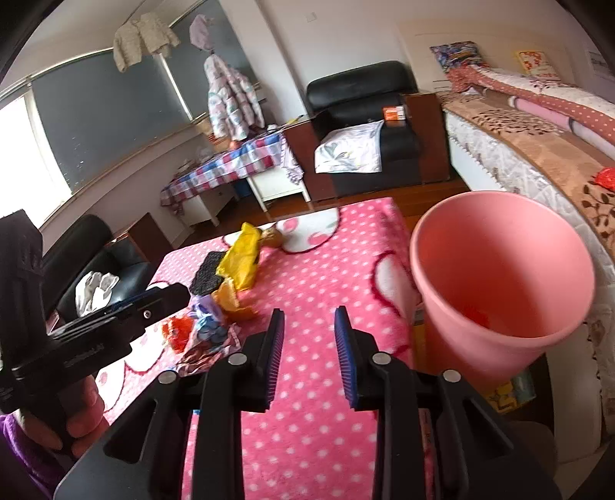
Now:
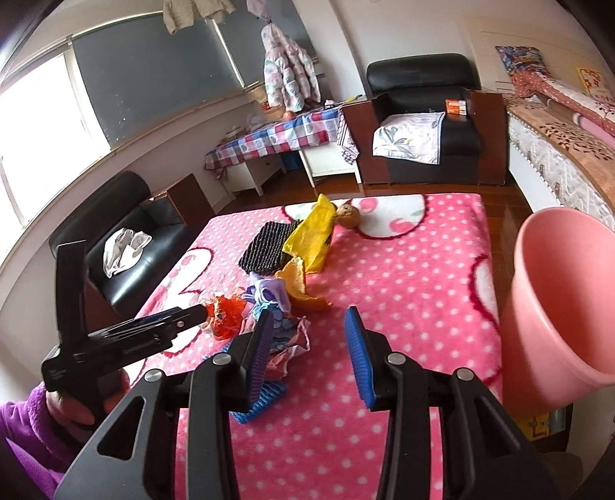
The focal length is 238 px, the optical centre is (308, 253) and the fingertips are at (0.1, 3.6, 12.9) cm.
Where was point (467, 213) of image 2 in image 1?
[377, 216]
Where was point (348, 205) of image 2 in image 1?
[272, 228]
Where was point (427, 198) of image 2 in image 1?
[341, 210]
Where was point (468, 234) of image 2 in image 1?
[375, 235]
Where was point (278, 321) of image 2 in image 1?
[213, 329]
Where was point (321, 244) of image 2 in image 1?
[249, 264]
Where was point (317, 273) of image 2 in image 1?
[248, 289]
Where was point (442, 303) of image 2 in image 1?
[348, 298]
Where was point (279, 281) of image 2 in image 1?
[212, 298]
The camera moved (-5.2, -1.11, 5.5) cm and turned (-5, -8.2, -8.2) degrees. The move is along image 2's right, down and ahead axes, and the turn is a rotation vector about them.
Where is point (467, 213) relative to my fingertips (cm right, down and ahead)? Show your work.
Match in image 1: (377, 216)
Lens distortion: too large to triangulate
Depth by eye ≈ 25.4 cm
Right of the camera ≈ 20.6 cm
Down from the camera ≈ -5.2 cm
Offset = (right, down, depth) - fingertips = (20.6, -5.2, 25.4) - (0.1, 3.6, 12.9) = (20.5, -8.8, 12.5) cm
Between the fingers? no
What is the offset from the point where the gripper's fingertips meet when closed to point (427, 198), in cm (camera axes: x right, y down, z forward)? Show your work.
Match in image 1: (341, 210)
Lens distortion: too large to triangulate
Depth by eye ≈ 30.0 cm
Right of the camera ≈ 16.8 cm
Down from the camera ≈ -7.9 cm
Offset = (right, down, depth) - fingertips = (16.8, -7.9, 30.0) - (0.1, 3.6, 12.9) = (16.7, -11.5, 17.1) cm
Between the fingers? no
